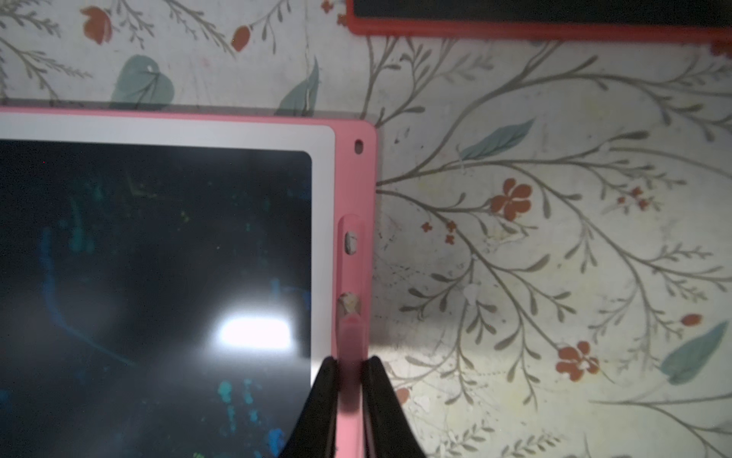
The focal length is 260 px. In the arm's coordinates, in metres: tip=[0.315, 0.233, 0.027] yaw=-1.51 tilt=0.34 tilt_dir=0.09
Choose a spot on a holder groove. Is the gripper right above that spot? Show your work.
Holder groove: pixel (351, 253)
Spot straight below the gripper: (356, 370)
Gap right in the image ≈ -0.003 m
Gap up in the image ≈ 0.039 m
Image right, in the arm's axes = (cos(yaw), sin(yaw)) = (cos(-1.51), sin(-1.51)) = (0.061, -0.998)
Image up, in the arm's axes = (-sin(yaw), cos(yaw)) = (0.998, 0.061)
Move = gap right · image right + gap up · image up = -0.003 · (0.061, -0.998) + 0.039 · (0.998, 0.061) = (0.039, 0.005) m
Goal = tip + move = (0.315, 0.233) + (0.039, 0.005) = (0.354, 0.238) m
Length of the move = √(0.039² + 0.005²) = 0.039 m
Lined up (within 0.02 m)? 0.039 ≥ 0.02, so no
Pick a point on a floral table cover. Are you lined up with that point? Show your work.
Floral table cover: pixel (554, 238)
Spot straight below the gripper: (356, 370)
Gap right in the image ≈ 0.080 m
Gap up in the image ≈ 0.044 m
Image right, in the arm's axes = (cos(yaw), sin(yaw)) = (cos(-1.51), sin(-1.51)) = (0.061, -0.998)
Image up, in the arm's axes = (-sin(yaw), cos(yaw)) = (0.998, 0.061)
Move = gap right · image right + gap up · image up = 0.080 · (0.061, -0.998) + 0.044 · (0.998, 0.061) = (0.049, -0.077) m
Goal = tip + move = (0.315, 0.233) + (0.049, -0.077) = (0.364, 0.156) m
Length of the move = √(0.049² + (-0.077)²) = 0.091 m
Lined up (within 0.02 m)? 0.091 ≥ 0.02, so no
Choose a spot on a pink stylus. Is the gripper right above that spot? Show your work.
Pink stylus: pixel (351, 337)
Spot straight below the gripper: (356, 370)
Gap right in the image ≈ -0.002 m
Gap up in the image ≈ 0.010 m
Image right, in the arm's axes = (cos(yaw), sin(yaw)) = (cos(-1.51), sin(-1.51)) = (0.061, -0.998)
Image up, in the arm's axes = (-sin(yaw), cos(yaw)) = (0.998, 0.061)
Move = gap right · image right + gap up · image up = -0.002 · (0.061, -0.998) + 0.010 · (0.998, 0.061) = (0.010, 0.003) m
Goal = tip + move = (0.315, 0.233) + (0.010, 0.003) = (0.325, 0.236) m
Length of the move = √(0.010² + 0.003²) = 0.010 m
Lined up (within 0.02 m)? 0.010 < 0.02, so yes
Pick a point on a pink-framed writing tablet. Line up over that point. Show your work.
Pink-framed writing tablet: pixel (158, 132)
Spot straight below the gripper: (356, 370)
Gap right in the image ≈ -0.072 m
Gap up in the image ≈ 0.082 m
Image right, in the arm's axes = (cos(yaw), sin(yaw)) = (cos(-1.51), sin(-1.51)) = (0.061, -0.998)
Image up, in the arm's axes = (-sin(yaw), cos(yaw)) = (0.998, 0.061)
Move = gap right · image right + gap up · image up = -0.072 · (0.061, -0.998) + 0.082 · (0.998, 0.061) = (0.077, 0.077) m
Goal = tip + move = (0.315, 0.233) + (0.077, 0.077) = (0.392, 0.310) m
Length of the move = √(0.077² + 0.077²) = 0.109 m
Lined up to begin with (within 0.02 m)? 0.109 ≥ 0.02, so no
